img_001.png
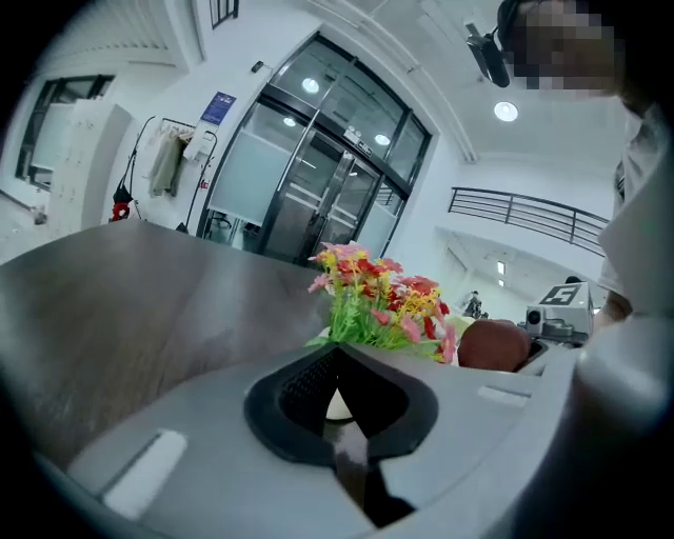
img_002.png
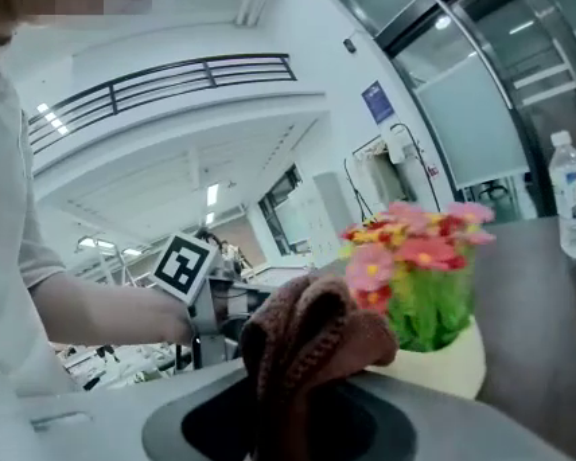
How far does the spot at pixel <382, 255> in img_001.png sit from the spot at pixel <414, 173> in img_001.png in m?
About 2.21 m.
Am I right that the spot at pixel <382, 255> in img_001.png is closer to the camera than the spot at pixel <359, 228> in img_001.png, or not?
No.
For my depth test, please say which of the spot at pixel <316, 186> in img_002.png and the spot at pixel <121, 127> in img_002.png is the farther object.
The spot at pixel <316, 186> in img_002.png.
